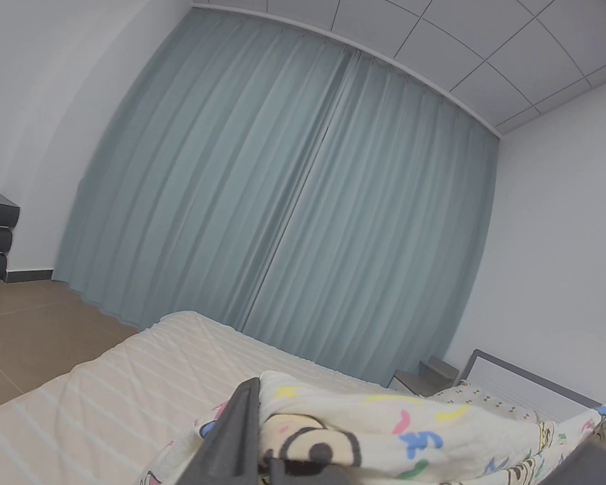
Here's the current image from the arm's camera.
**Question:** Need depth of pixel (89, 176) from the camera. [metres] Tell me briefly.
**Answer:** Along the camera's viewing axis, pixel (89, 176) is 1.375 m out.

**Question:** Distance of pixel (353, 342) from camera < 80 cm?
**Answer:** No.

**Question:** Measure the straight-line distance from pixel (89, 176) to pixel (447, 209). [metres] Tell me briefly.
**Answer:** The segment joining pixel (89, 176) and pixel (447, 209) has a length of 2.910 m.

